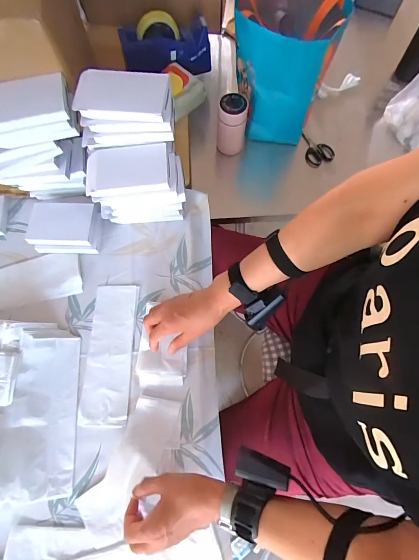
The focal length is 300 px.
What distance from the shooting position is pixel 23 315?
57.2 cm

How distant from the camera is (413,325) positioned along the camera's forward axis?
0.232m

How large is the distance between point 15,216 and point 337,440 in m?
0.734

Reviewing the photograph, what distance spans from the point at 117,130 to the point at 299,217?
360 mm

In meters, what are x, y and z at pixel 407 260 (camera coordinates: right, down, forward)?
(0.163, -0.016, 0.246)

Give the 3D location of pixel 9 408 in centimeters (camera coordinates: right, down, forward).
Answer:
(-32.5, 20.8, 48.3)

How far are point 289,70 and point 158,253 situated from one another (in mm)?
452

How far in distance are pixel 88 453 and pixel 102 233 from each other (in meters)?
0.407

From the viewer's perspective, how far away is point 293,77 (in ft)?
1.998

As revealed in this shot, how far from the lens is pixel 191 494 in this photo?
399 mm

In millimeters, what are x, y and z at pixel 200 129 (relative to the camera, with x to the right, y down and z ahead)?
(-25, -424, 842)

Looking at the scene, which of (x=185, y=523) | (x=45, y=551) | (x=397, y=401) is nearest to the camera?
(x=397, y=401)

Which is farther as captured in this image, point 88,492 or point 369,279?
point 88,492

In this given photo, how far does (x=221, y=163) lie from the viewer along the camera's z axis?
813mm

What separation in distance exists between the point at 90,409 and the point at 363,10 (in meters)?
1.297

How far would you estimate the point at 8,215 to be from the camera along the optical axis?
2.138 feet

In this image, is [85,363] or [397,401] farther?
[85,363]

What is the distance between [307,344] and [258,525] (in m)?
0.236

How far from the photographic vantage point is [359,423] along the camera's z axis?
10.82 inches

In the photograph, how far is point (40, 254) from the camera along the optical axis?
24.14 inches

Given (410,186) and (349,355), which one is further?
(349,355)

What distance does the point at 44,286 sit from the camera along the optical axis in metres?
0.590

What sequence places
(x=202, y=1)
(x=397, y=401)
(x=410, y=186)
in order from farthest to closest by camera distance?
(x=202, y=1) → (x=410, y=186) → (x=397, y=401)
